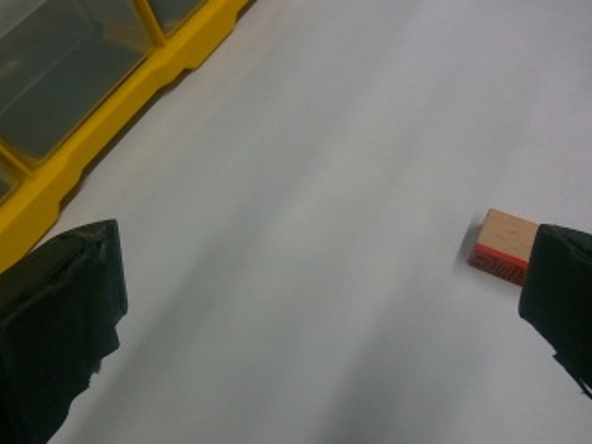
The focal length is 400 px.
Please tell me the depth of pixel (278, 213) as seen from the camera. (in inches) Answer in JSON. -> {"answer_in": 8.5}
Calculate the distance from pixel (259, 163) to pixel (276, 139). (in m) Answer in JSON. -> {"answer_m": 0.020}
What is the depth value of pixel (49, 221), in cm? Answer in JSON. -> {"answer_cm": 22.9}
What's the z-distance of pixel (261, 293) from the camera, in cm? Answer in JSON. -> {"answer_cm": 19.5}
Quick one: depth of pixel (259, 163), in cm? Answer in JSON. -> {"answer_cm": 23.6}
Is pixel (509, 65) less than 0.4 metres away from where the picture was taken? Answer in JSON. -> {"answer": true}
